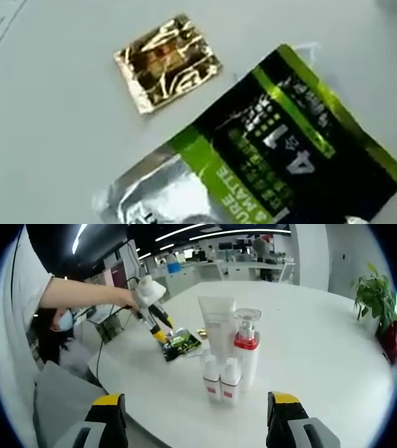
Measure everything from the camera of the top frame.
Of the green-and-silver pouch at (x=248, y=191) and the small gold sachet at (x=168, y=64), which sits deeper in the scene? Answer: the small gold sachet
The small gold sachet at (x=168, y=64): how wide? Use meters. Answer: roughly 0.064m
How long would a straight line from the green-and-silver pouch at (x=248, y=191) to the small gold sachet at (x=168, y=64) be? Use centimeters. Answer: roughly 10.2cm
